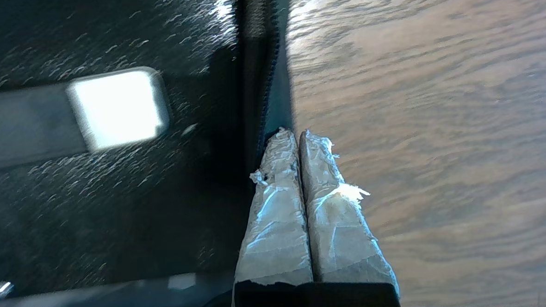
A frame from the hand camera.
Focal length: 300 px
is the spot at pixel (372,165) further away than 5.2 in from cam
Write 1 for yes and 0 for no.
1
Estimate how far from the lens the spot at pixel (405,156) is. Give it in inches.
11.2 in
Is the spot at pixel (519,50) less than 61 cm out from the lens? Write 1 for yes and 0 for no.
1
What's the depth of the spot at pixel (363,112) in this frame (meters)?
0.267 m
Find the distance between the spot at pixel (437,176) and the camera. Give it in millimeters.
294 mm
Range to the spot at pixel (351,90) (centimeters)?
26.0 cm
